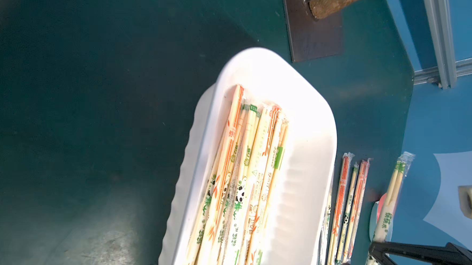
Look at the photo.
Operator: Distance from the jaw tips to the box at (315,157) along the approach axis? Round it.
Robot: 5 inches
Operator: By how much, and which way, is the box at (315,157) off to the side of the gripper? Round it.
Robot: right: 3 inches
